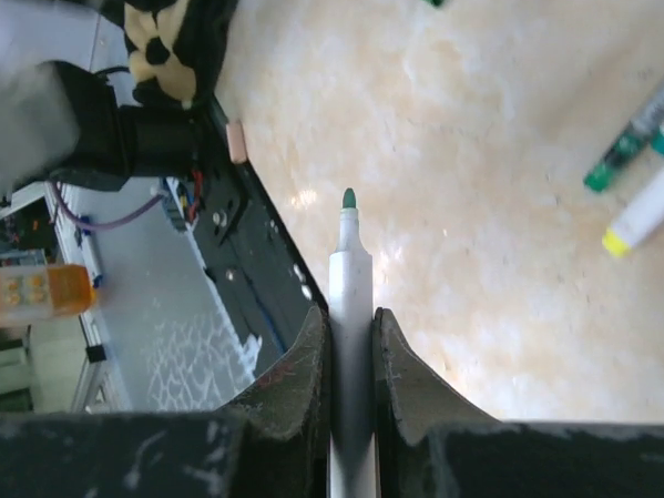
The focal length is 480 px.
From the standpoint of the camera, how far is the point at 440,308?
0.264 meters

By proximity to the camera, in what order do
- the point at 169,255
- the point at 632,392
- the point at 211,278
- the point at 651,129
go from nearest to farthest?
the point at 651,129 < the point at 632,392 < the point at 211,278 < the point at 169,255

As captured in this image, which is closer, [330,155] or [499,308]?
[499,308]

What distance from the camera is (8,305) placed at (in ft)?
2.296

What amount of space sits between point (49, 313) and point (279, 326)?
51.2 cm

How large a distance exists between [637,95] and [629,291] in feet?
0.256

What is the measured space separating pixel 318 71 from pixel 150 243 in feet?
1.135

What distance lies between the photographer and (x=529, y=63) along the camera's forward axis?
0.690 ft

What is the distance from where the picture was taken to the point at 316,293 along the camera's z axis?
0.352 meters

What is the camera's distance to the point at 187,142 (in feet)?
1.435

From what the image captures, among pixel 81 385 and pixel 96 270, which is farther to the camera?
pixel 81 385

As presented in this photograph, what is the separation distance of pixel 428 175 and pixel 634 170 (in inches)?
4.15

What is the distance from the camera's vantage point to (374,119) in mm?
289

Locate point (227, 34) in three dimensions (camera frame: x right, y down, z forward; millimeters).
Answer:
(-87, -180, 411)

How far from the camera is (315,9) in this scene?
12.63 inches

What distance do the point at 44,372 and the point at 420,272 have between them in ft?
17.940

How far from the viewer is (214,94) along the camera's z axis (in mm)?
441

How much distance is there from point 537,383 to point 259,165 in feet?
0.871

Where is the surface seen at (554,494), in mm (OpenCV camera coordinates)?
(15, 16, 30)

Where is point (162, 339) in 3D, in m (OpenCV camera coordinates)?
(-0.198, 0.107, 0.579)

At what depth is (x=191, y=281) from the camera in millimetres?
503

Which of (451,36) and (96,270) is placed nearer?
(451,36)

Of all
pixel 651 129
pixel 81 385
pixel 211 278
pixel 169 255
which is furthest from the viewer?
pixel 81 385
